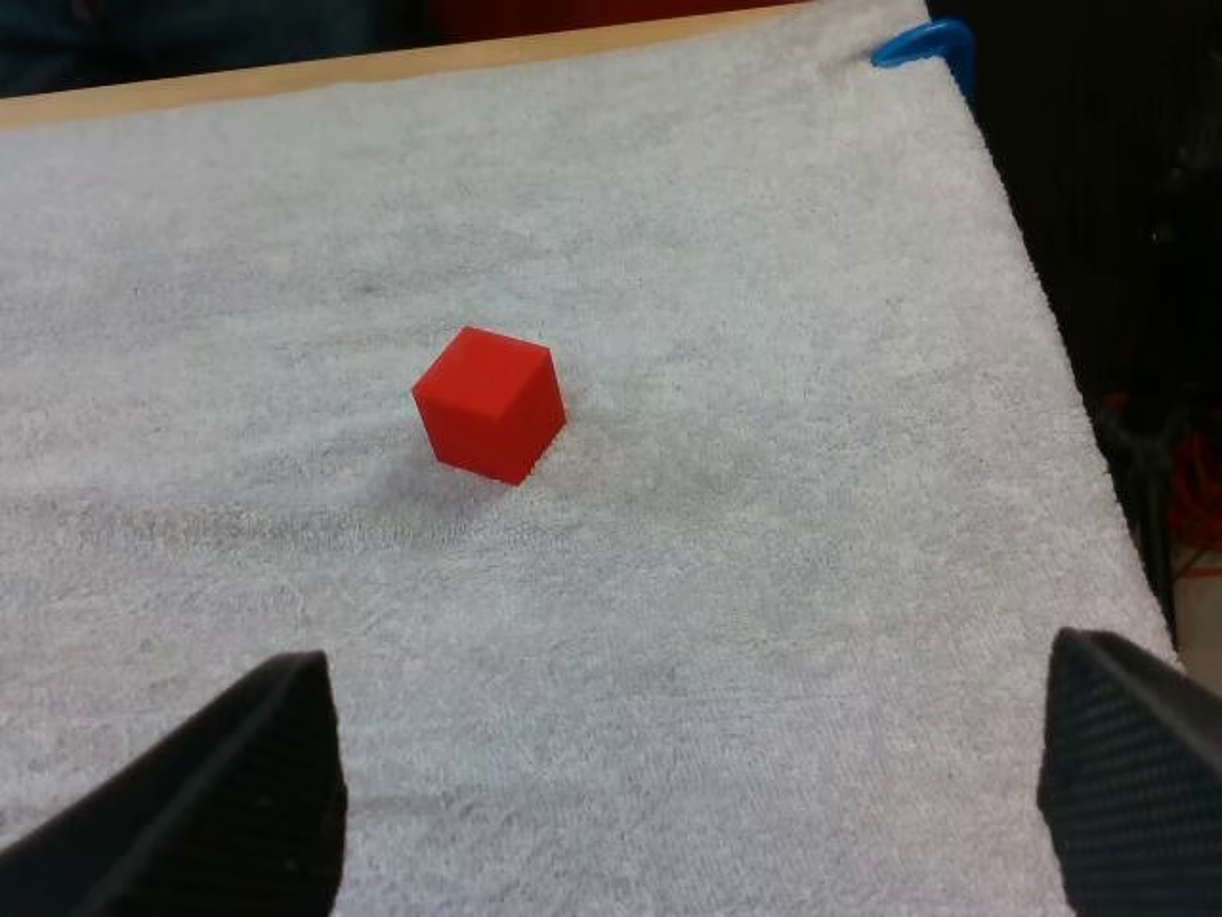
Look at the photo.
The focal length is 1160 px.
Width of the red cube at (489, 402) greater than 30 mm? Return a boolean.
true
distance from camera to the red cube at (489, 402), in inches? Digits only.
16.6
